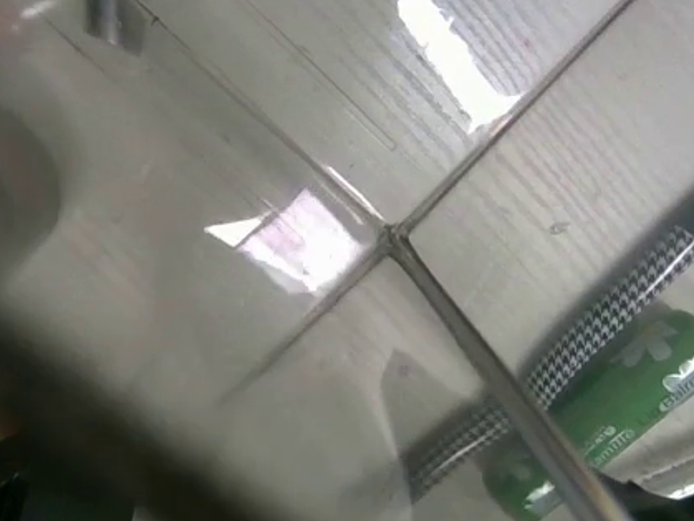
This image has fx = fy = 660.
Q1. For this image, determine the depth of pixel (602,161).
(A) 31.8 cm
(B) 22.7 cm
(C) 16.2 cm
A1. C

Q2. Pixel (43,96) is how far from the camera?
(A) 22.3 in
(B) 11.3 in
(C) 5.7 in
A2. C

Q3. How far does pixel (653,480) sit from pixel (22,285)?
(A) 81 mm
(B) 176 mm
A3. B

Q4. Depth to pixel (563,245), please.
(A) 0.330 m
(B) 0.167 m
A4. B

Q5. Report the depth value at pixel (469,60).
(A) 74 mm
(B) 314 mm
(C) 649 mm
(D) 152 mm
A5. D

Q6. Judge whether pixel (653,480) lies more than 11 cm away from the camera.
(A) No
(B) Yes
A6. B

